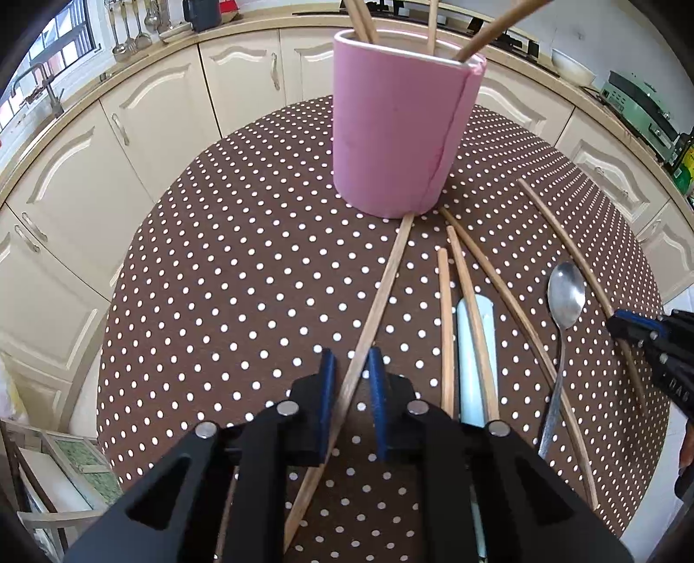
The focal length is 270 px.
> please estimate depth for the surface at (170, 393)
113 millimetres
> At what distance from the camera does the surface at (355, 143) appear?
129 millimetres
> How far is the surface at (499, 144) from me, looking through this camera?
235 millimetres
> Tell me how far into the scene the surface at (523, 323) sits, measured from the camera.
135 millimetres
